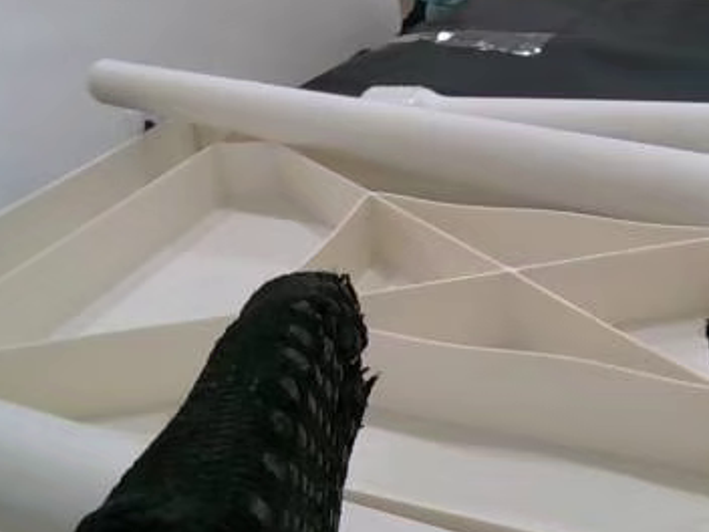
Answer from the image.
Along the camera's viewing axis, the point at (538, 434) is 24.0cm out.
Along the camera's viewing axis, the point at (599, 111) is 38.3cm out.
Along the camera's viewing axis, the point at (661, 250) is 28.4cm out.
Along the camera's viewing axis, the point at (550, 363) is 23.2cm out.
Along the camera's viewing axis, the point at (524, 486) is 22.7cm out.
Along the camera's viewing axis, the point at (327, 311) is 9.4cm out.
